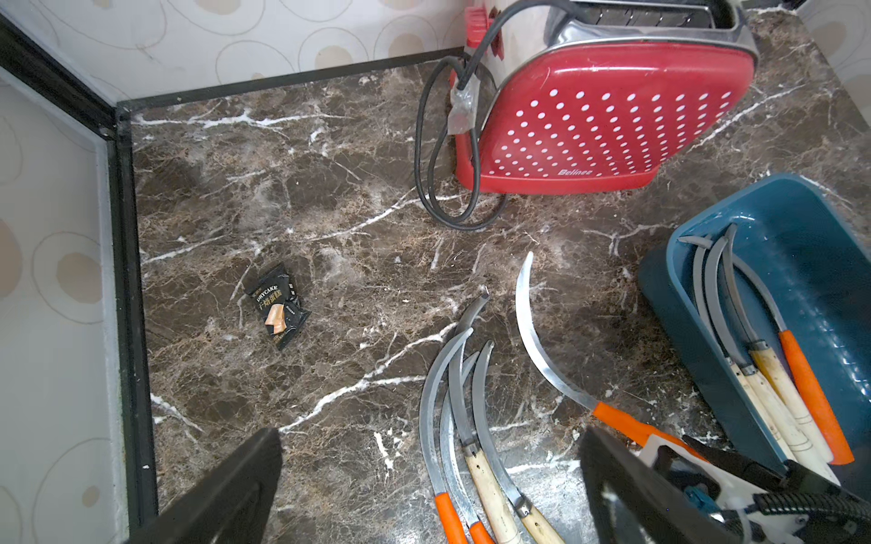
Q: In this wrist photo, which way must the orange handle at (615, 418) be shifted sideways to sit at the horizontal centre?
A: Left.
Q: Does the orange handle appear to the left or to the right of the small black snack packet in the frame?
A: Right.
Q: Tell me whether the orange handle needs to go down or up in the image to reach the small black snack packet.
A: Up.
